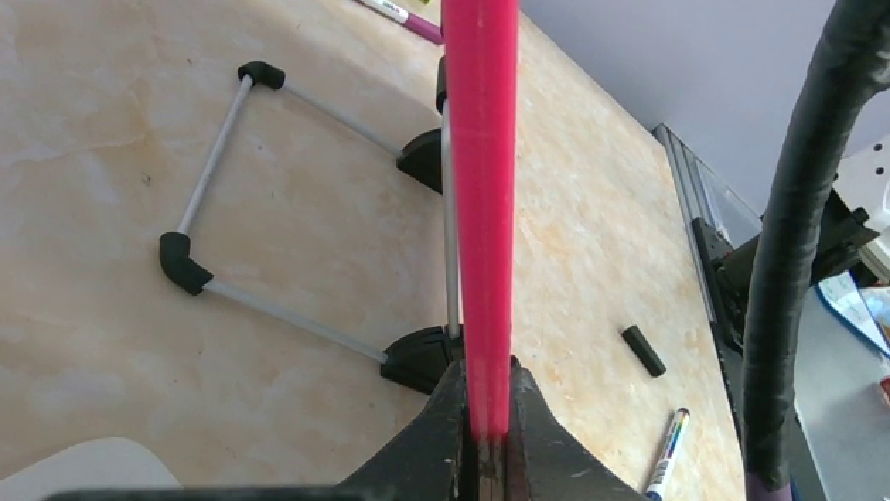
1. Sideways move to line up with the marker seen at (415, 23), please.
2.4 inches to the left or so.
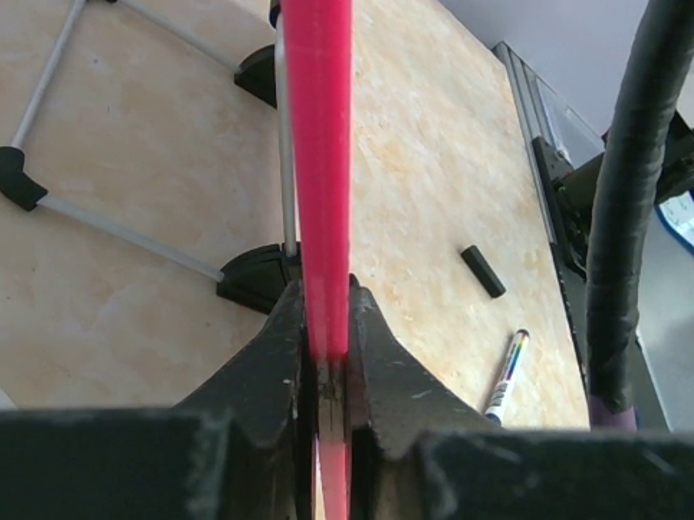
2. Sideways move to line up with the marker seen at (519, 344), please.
5.1 inches to the right or so.
